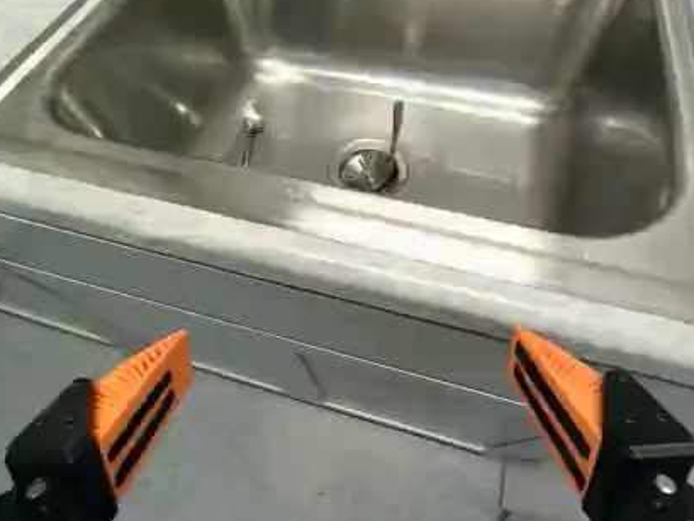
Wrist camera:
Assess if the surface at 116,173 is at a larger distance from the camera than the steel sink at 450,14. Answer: No.
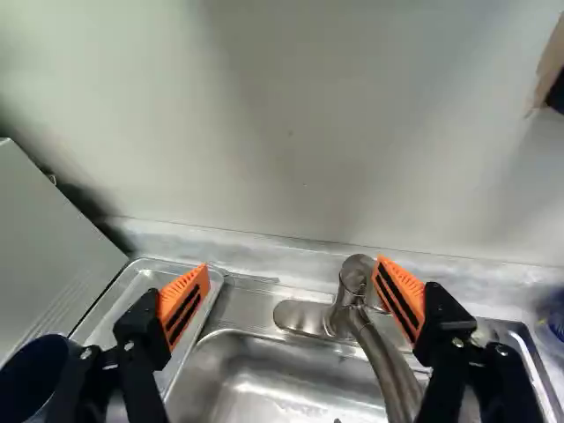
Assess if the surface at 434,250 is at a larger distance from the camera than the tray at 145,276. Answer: No.
